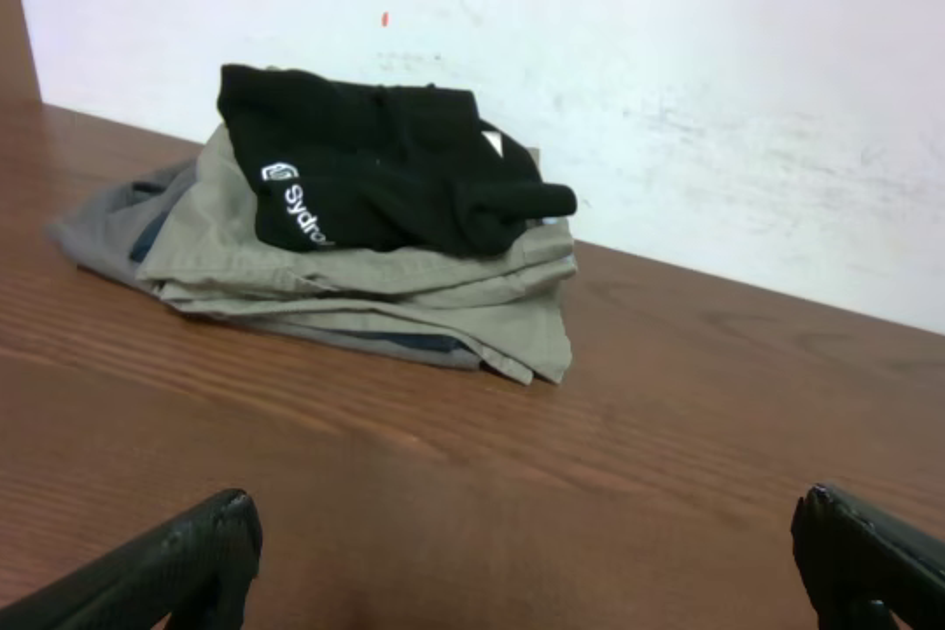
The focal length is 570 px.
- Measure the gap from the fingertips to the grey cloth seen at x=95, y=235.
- Approximately 40.5 cm.
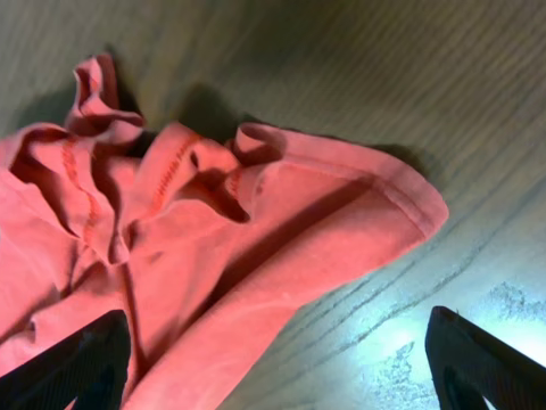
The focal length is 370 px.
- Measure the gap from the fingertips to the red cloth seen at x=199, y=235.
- Approximately 13.1 cm.
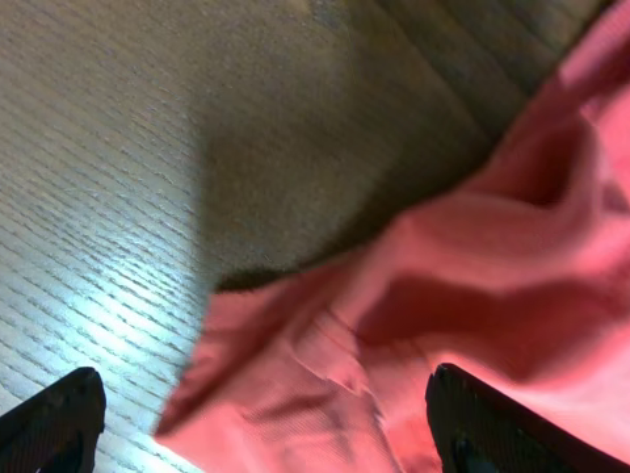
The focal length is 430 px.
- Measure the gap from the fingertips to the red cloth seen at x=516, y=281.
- Approximately 10.4 cm.
